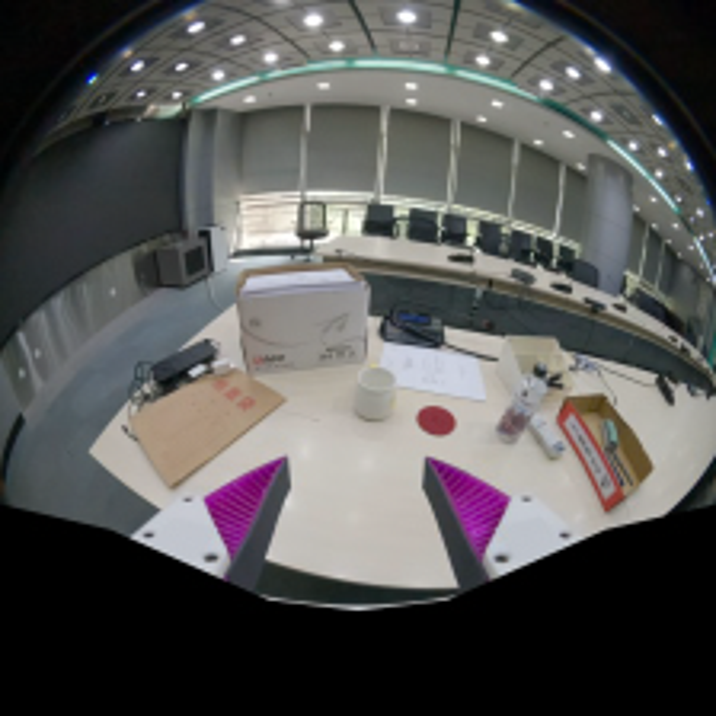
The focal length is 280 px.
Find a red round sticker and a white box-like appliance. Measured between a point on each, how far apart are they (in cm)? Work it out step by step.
Red round sticker: pixel (436, 420), depth ≈ 60.0 cm
White box-like appliance: pixel (305, 318), depth ≈ 64.2 cm
Difference in the image plane ≈ 38.0 cm
Depth difference = 64.2 - 60.0 = 4.2 cm
Total distance = √(difference in the image plane² + depth difference²) = √(38.0² + 4.2²) = 38.2 cm
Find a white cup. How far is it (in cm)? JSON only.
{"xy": [375, 404], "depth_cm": 56.5}
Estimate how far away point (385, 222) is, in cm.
434.6
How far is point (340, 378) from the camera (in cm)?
70.8
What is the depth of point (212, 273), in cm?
383.7
